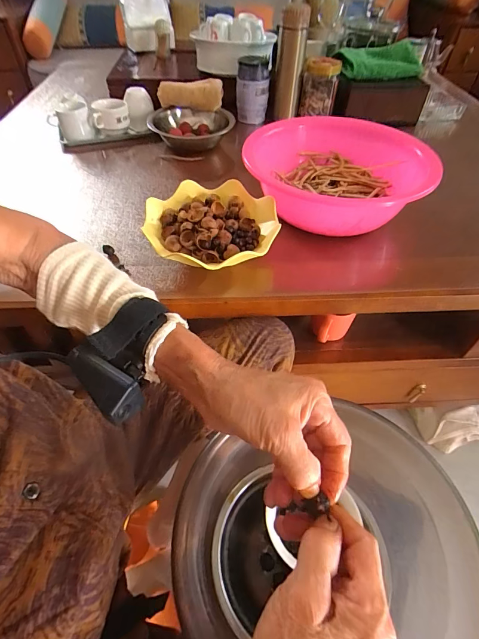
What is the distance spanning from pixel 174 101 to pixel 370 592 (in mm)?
980

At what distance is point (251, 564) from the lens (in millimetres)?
322

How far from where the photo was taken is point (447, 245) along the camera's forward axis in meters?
0.570

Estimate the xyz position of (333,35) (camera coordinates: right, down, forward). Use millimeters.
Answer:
(297, -897, 1067)

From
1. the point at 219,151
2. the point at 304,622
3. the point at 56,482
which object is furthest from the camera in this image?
the point at 219,151

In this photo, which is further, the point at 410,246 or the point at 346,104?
the point at 346,104

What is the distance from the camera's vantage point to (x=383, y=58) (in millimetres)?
898

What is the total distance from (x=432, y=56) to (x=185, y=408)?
1.558 m

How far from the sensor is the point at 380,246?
1.812ft

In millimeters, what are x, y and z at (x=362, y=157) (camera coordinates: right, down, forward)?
(241, -316, 660)

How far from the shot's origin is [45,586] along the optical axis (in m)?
0.257

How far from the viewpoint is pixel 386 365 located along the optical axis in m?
0.667

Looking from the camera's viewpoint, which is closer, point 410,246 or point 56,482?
point 56,482

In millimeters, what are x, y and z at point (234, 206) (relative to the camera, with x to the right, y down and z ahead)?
(-8, -180, 540)

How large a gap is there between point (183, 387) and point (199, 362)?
3.1 centimetres

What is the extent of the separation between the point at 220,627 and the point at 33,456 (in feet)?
0.645

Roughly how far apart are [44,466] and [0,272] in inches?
6.56

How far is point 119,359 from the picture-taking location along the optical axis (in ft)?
0.863

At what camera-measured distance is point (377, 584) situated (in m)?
0.181

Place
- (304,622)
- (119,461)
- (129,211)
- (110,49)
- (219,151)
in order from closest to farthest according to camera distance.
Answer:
(304,622) → (119,461) → (129,211) → (219,151) → (110,49)

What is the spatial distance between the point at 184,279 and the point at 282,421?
33.8 cm

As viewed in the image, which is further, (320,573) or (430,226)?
(430,226)

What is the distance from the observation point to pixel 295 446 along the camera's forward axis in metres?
0.209
